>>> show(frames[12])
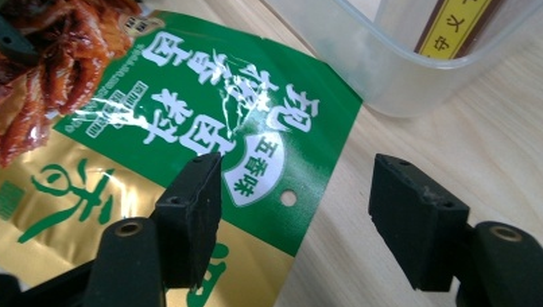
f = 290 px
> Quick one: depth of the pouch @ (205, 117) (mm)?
About 144mm
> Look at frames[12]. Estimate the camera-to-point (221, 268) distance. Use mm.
About 123mm
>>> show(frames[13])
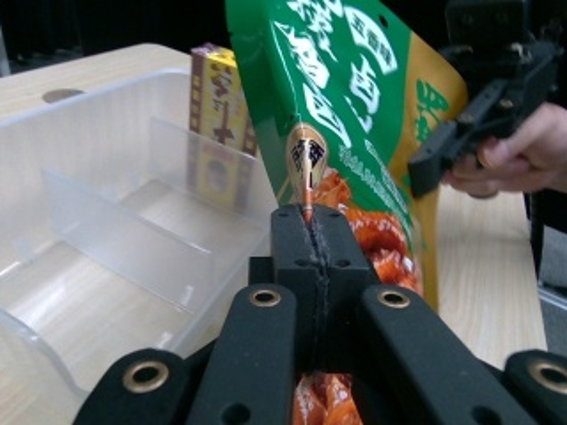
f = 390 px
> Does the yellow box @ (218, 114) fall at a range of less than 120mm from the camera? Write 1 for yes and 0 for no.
0
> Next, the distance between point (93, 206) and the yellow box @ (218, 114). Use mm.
About 108mm
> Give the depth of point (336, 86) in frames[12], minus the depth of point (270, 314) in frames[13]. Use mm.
97mm
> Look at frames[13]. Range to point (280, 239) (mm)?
About 88mm
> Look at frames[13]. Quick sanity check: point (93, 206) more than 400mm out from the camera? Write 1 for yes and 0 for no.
0
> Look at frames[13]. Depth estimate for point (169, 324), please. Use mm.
About 231mm
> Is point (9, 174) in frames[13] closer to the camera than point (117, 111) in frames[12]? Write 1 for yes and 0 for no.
0
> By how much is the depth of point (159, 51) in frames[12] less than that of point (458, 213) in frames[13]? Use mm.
250mm
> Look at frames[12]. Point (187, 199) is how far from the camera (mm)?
About 69mm
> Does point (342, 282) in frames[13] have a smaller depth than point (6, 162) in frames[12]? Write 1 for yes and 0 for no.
1
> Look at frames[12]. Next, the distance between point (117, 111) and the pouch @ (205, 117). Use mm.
About 44mm
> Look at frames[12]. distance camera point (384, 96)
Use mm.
About 135mm
